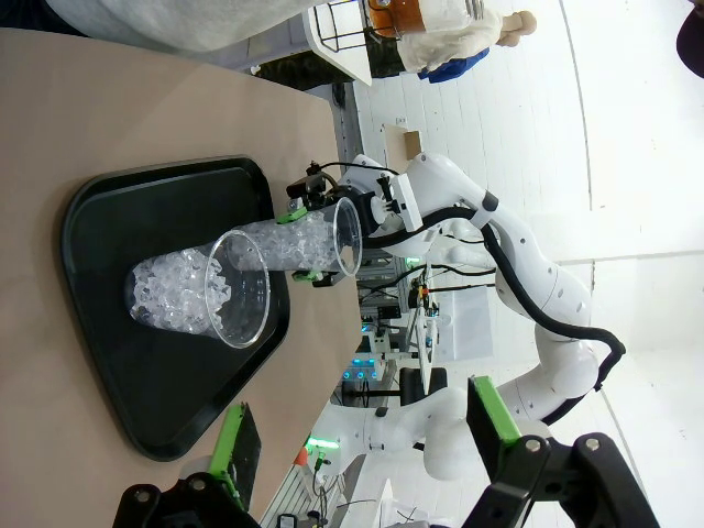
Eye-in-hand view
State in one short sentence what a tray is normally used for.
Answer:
A tray is normally used for carrying or holding food, drinks or other items.
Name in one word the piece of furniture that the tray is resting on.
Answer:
Table
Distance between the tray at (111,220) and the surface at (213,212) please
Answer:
0.158 m
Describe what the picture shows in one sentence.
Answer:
A white robot arm's gripper holds a clear cup of ice-like pieces beside another such cup on a black tray, with green-and-black gripper fingers in the foreground.
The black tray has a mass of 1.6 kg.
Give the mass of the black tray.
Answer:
1.6 kg
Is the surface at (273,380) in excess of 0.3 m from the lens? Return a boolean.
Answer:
True
